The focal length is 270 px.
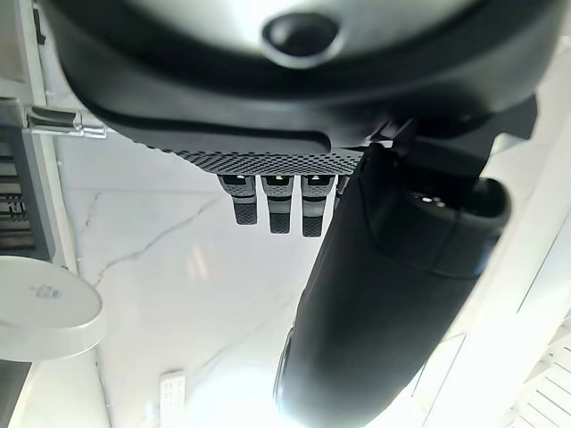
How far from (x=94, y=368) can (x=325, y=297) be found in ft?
2.722

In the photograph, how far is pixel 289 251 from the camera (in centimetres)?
80.9

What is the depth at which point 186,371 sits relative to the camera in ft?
2.604

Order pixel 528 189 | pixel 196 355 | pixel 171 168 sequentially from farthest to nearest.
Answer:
1. pixel 528 189
2. pixel 196 355
3. pixel 171 168

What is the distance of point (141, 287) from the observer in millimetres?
629

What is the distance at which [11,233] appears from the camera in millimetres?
359

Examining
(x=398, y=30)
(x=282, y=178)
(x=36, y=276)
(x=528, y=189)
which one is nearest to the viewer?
(x=398, y=30)

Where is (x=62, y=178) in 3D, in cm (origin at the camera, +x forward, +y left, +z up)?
(47.8, 41.9, 8.3)

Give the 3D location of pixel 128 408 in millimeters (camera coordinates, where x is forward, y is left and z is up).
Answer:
(741, 470, -500)

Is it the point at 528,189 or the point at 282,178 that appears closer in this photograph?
the point at 282,178

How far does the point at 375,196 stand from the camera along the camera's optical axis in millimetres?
50

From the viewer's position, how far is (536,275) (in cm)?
141.6

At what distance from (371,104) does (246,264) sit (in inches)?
28.84

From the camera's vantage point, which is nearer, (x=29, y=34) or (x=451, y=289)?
(x=451, y=289)

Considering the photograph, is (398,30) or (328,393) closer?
(398,30)

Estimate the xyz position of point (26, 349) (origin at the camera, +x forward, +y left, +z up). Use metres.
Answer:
(0.253, 0.259, -0.117)

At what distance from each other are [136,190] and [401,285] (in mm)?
610

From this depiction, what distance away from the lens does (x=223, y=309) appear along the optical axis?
774 mm

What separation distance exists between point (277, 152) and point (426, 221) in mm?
42

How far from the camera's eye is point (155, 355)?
720mm

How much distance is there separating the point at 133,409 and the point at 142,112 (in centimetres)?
97.7

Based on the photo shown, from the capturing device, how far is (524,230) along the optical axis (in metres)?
1.218

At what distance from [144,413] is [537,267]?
1.802 m
